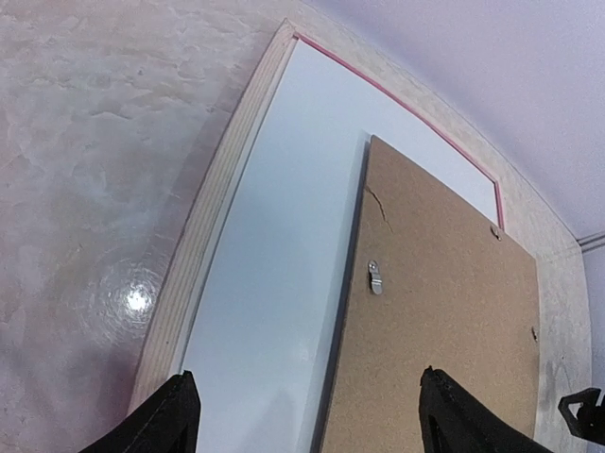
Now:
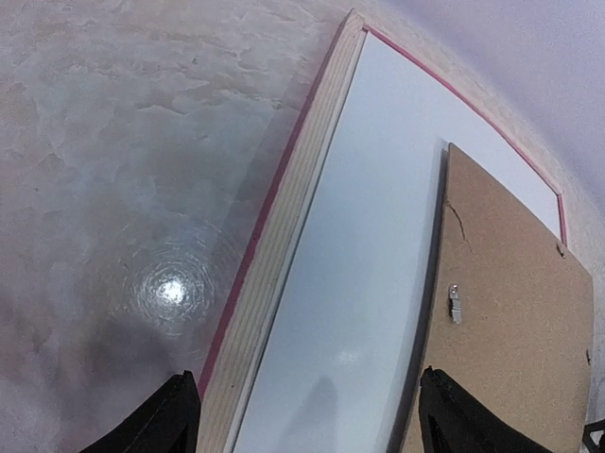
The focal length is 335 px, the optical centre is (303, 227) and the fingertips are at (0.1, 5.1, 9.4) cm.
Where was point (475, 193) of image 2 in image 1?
[398, 180]
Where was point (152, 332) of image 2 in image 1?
[104, 302]
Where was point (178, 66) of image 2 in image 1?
[126, 77]
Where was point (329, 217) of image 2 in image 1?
[253, 201]
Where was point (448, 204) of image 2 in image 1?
[368, 189]
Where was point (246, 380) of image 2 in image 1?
[181, 341]
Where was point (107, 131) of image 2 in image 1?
[65, 135]
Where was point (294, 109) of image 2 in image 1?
[226, 112]
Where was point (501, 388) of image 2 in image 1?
[432, 358]
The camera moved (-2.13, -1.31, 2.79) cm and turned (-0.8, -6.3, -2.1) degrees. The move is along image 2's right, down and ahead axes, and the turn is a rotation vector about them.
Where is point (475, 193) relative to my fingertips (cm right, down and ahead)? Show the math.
In image 1: (398, 180)
Lens distortion: too large to triangulate
Estimated depth ≈ 22.7 cm
Right of the camera ≈ 12.9 cm
Down from the camera ≈ -2.5 cm
From the fingertips = (right, down, depth) - fingertips = (12.9, -2.5, 22.7) - (0.1, 5.1, 9.4) = (12.8, -7.6, 13.3) cm
Between the fingers? no
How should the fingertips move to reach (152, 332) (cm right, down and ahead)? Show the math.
In image 1: (104, 302)
Lens distortion: significant, but it mostly cancels in the depth
Corrected for the turn = (104, 302) rotated by (0.8, 6.3, 2.1) degrees = (149, 287)
Shift in y = 287 - 332 = -45 px
Pixels from centre = 287 - 227 = 60 px
Depth = (focal length × move down - pixels from centre × move ahead) / shift = (335 × (-1.31) - 60 × 2.79) / (-45) = (-438.85 - 167.4) / (-45) = -606.25 / (-45) = 13.5 cm
Right of the camera ≈ -6.8 cm
Down from the camera ≈ 4.8 cm
From the fingertips = (right, down, depth) - fingertips = (-6.8, 4.8, 13.5) - (0.1, 5.1, 9.4) = (-6.9, -0.3, 4.1) cm
Between the fingers? no
